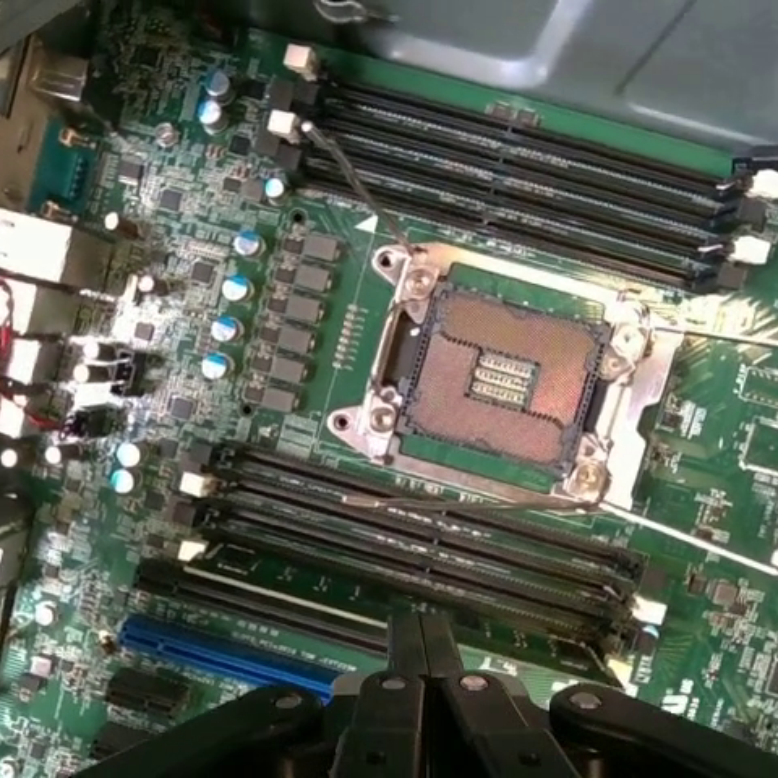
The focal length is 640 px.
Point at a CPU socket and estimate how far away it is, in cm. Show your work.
Position in the image: (547, 389)
Endpoints: (380, 345), (639, 416)
Span in the image = sqrt((639 - 380)^2 + (416 - 345)^2) = 269 px
Physical span: about 8.6 cm
Depth = focal length * physical span / span in the image = 640 * 8.6 / 269 = 20.5 cm
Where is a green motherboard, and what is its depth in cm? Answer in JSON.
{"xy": [746, 652], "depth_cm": 21.3}
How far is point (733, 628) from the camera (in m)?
0.21
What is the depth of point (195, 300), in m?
0.22
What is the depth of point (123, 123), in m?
0.21
